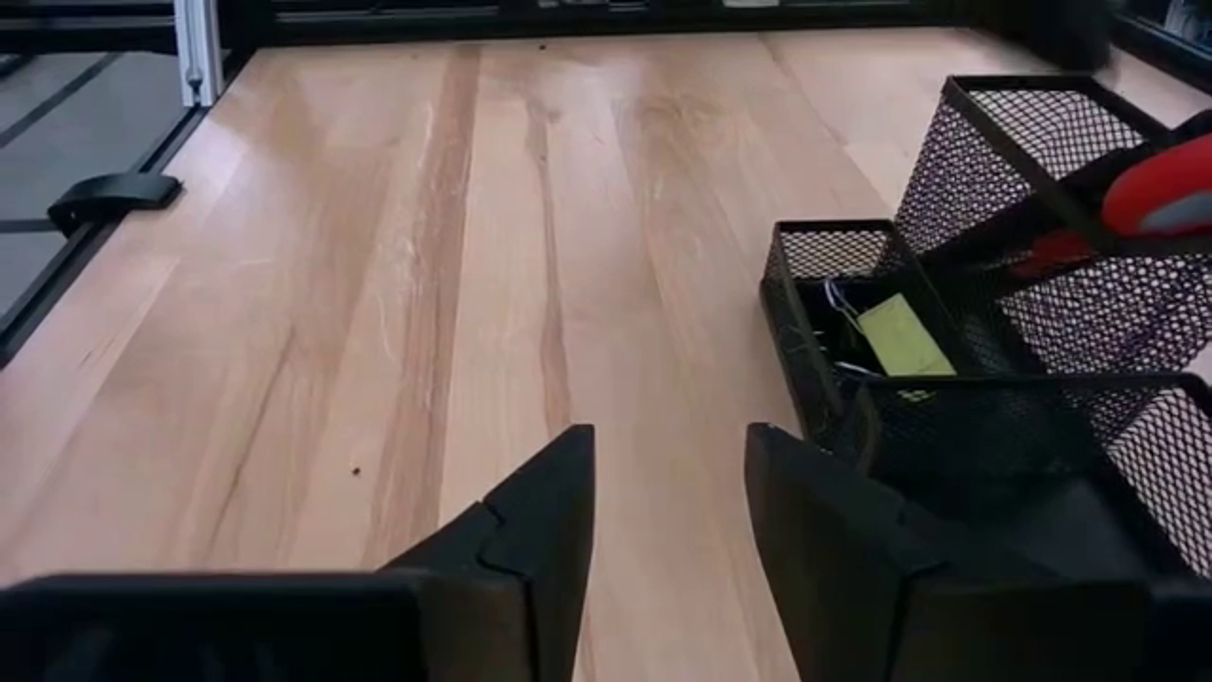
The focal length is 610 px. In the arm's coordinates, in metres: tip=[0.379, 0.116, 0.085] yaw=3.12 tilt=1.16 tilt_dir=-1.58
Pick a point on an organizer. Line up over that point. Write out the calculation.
Organizer: at (985, 324)
Going straight down, the gripper lands at: (655, 648)
Error right in the image: about 0.130 m
Error up in the image: about 0.103 m
Image right, in the arm's axes = (cos(yaw), sin(yaw)) = (cos(3.12), sin(3.12)) = (-1.000, 0.022)
Image up, in the arm's axes = (-sin(yaw), cos(yaw)) = (-0.022, -1.000)
Move = error right * image right + error up * image up = 0.130 * (-1.000, 0.022) + 0.103 * (-0.022, -1.000) = (-0.132, -0.100) m
Goal = tip + move = (0.379, 0.116) + (-0.132, -0.100) = (0.247, 0.016) m
Distance to move = sqrt((-0.132)^2 + (-0.100)^2) = 0.166 m
Lined up already (within 0.02 m)? 0.166 >= 0.02, so no
